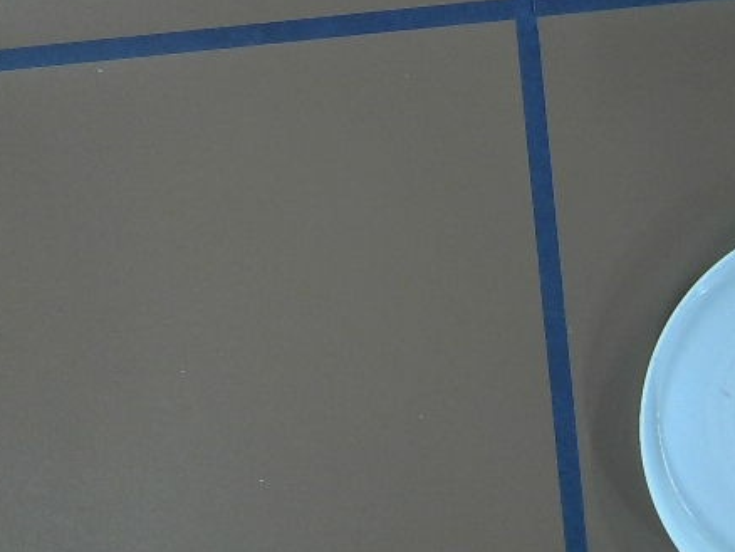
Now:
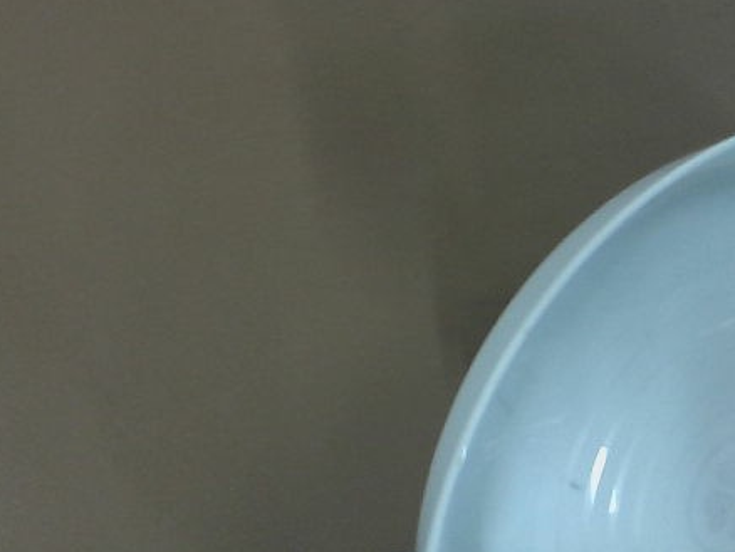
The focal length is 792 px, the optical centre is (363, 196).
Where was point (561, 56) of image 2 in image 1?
out of view
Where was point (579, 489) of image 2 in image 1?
out of view
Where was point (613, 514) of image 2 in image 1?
out of view
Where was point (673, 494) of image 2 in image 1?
out of view
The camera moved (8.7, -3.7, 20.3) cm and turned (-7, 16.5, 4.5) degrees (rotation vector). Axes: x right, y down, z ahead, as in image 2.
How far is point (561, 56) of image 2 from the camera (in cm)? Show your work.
Same point in image 1: out of view, so can't triangulate
Estimated depth ≈ 20.6 cm
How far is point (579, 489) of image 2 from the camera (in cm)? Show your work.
Same point in image 1: out of view, so can't triangulate
Estimated depth ≈ 16.5 cm
